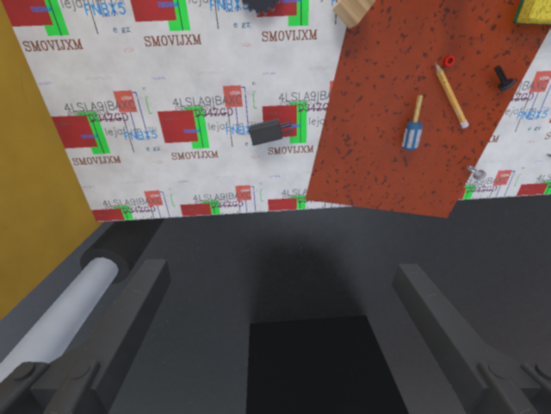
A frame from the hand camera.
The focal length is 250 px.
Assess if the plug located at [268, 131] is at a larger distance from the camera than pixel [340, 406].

no

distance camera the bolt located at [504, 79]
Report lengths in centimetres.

38.4

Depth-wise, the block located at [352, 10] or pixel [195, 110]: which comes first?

block located at [352, 10]

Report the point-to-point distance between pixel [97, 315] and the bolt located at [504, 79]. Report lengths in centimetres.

223.1

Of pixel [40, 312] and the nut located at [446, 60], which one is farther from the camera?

pixel [40, 312]

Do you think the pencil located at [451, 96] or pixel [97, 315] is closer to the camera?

pencil located at [451, 96]

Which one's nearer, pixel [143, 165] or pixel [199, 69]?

pixel [199, 69]

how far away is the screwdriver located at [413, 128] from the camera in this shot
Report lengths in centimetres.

40.2

